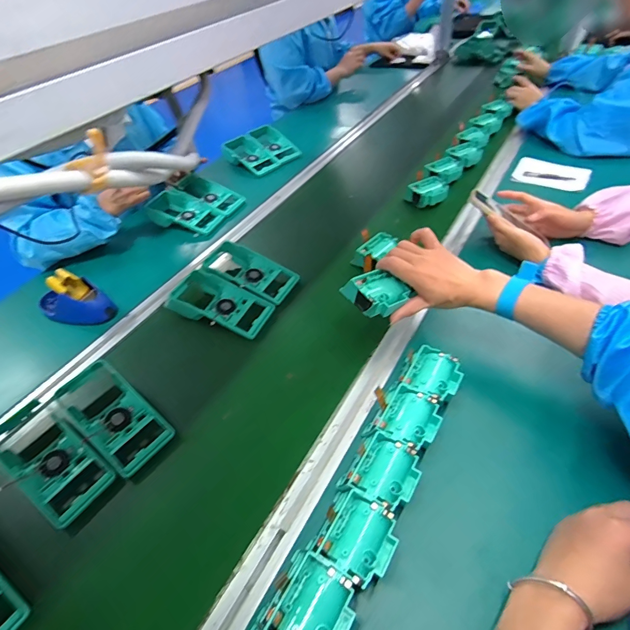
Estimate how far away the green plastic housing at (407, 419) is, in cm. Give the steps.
Opposite edges: (377, 414), (432, 441)
Real size ≈ 7.7 cm
Apparent size = √((432 - 377)² + (441 - 414)²) = 61 px
Focal length ≈ 380 px
Distance = focal length · real size / apparent size = 380 · 7.7 / 61 = 48.0 cm
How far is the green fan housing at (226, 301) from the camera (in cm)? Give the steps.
Opposite edges: (178, 285), (263, 327)
Real size ≈ 16.9 cm
Apparent size = √((263 - 178)² + (327 - 285)²) = 95 px
Distance = focal length · real size / apparent size = 380 · 16.9 / 95 = 67.6 cm
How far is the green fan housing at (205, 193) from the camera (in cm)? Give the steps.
Opposite edges: (183, 177), (238, 209)
Real size ≈ 16.1 cm
Apparent size = √((238 - 183)² + (209 - 177)²) = 64 px
Distance = focal length · real size / apparent size = 380 · 16.1 / 64 = 95.6 cm
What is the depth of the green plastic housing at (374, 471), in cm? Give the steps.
Opposite edges: (353, 460), (415, 488)
Real size ≈ 7.8 cm
Apparent size = √((415 - 353)² + (488 - 460)²) = 68 px
Distance = focal length · real size / apparent size = 380 · 7.8 / 68 = 43.6 cm
